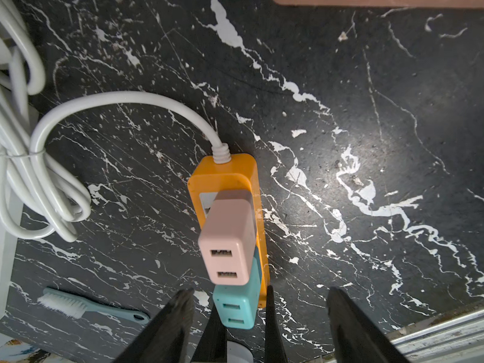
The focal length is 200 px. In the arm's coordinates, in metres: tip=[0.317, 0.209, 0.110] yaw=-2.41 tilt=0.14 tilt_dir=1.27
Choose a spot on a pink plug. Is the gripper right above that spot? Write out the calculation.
Pink plug: at (227, 239)
Going straight down, the gripper lands at: (275, 185)
Gap right in the picture ≈ -0.022 m
Gap up in the picture ≈ 0.013 m, after correcting for the viewing angle (in raw pixels, the point is below the landing spot)
Picture right, in the arm's axes = (cos(yaw), sin(yaw)) = (cos(-2.41), sin(-2.41)) = (-0.744, -0.668)
Picture up, in the arm's axes = (-sin(yaw), cos(yaw)) = (0.668, -0.744)
Move = gap right × picture right + gap up × picture up = -0.022 × (-0.744, -0.668) + 0.013 × (0.668, -0.744) = (0.025, 0.005) m
Target = tip + move = (0.317, 0.209) + (0.025, 0.005) = (0.342, 0.214) m
Length of the move = √(0.025² + 0.005²) = 0.025 m
Lined up (within 0.02 m)? 0.025 ≥ 0.02, so no
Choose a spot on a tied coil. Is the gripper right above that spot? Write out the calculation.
Tied coil: at (42, 182)
Going straight down, the gripper lands at: (275, 185)
Gap right in the picture ≈ -0.176 m
Gap up in the picture ≈ 0.014 m
Picture right, in the arm's axes = (cos(yaw), sin(yaw)) = (cos(-2.41), sin(-2.41)) = (-0.744, -0.668)
Picture up, in the arm's axes = (-sin(yaw), cos(yaw)) = (0.668, -0.744)
Move = gap right × picture right + gap up × picture up = -0.176 × (-0.744, -0.668) + 0.014 × (0.668, -0.744) = (0.140, 0.107) m
Target = tip + move = (0.317, 0.209) + (0.140, 0.107) = (0.457, 0.316) m
Length of the move = √(0.140² + 0.107²) = 0.176 m
Lined up (within 0.02 m)? 0.176 ≥ 0.02, so no
